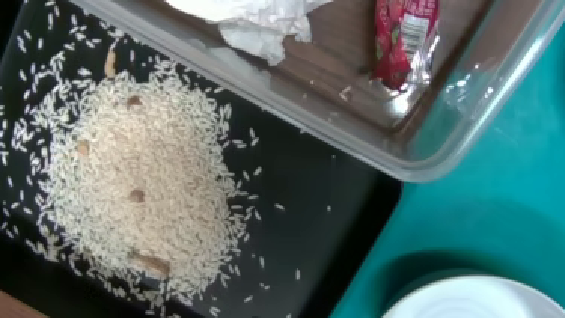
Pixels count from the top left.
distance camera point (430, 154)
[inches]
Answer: 7.9
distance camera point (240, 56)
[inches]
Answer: 11.3
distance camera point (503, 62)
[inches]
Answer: 7.5
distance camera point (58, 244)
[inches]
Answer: 13.1
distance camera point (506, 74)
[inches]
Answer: 7.4
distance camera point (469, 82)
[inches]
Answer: 8.7
